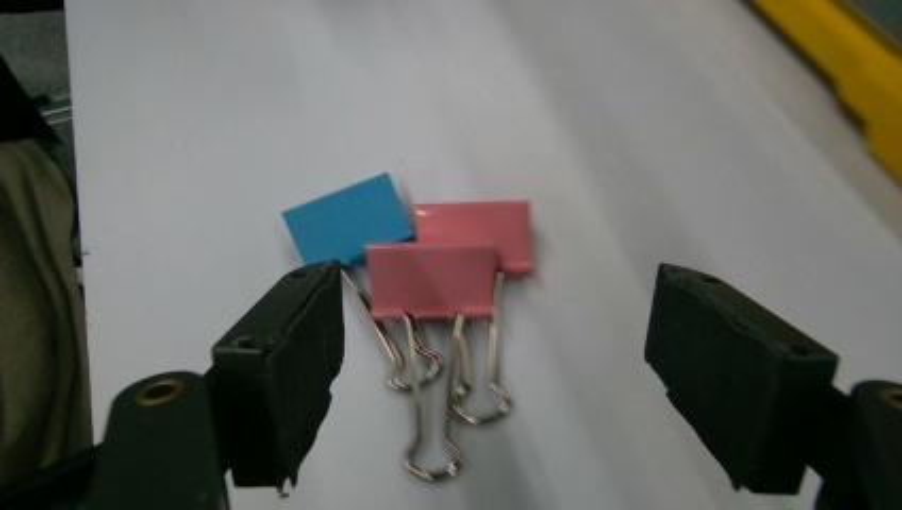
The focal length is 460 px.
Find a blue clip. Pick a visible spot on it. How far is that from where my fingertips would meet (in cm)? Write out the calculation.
Where the fingertips would meet: pixel (487, 281), depth: about 11.2 cm
Blue clip: pixel (347, 219), depth: about 16.7 cm
Ahead = object depth - fingertip depth = 16.7 - 11.2 = 5.5 cm
Right of the fingertips: about -4.6 cm
Down from the fingertips: about -1.9 cm
Distance = sqrt(ahead^2 + right^2 + down^2) = sqrt(5.5^2 + (-4.6)^2 + (-1.9)^2) = 7.4 cm
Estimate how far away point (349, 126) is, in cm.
21.0
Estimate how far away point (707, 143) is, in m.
0.201
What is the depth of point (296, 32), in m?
0.238
